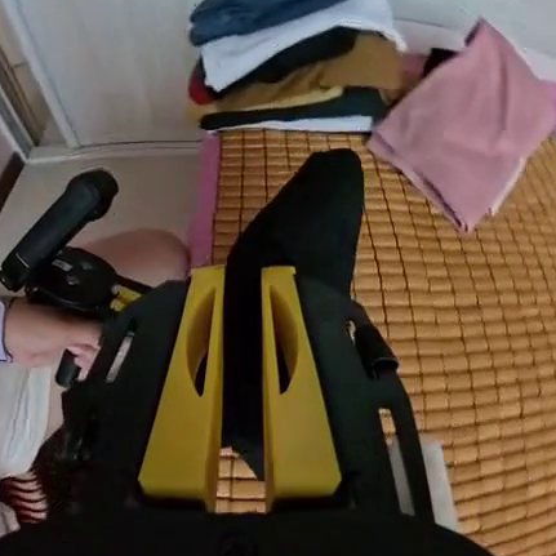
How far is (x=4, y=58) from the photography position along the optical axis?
103.5cm

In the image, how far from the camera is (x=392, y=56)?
0.46 meters

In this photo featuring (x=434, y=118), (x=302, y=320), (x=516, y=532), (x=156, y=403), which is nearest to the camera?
(x=156, y=403)

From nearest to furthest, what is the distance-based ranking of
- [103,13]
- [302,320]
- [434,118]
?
[302,320], [434,118], [103,13]

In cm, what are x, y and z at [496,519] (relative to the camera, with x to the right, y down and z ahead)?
(29.0, 30.9, 36.2)

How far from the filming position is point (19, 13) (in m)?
0.75

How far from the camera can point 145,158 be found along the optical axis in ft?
4.29

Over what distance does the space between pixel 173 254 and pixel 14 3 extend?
41.59 inches

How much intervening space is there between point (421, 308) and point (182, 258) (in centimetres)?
34.5

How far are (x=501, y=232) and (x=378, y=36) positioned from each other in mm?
371

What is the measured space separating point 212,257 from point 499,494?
0.51 meters

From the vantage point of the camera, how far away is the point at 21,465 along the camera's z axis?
1.096ft

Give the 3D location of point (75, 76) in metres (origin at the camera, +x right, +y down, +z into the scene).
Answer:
(-0.688, -0.699, 1.003)

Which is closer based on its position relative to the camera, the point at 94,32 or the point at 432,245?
the point at 432,245

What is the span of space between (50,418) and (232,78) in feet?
1.71

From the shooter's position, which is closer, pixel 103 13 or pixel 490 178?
pixel 490 178

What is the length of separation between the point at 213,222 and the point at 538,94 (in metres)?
0.59

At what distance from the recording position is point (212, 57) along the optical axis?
1.564ft

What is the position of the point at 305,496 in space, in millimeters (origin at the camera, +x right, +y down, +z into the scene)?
(6, 39, 59)

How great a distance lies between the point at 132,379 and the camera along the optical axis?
7.4 centimetres

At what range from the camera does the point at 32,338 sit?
0.25m

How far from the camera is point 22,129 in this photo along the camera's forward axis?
125.8cm

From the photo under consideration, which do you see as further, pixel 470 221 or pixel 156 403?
pixel 470 221
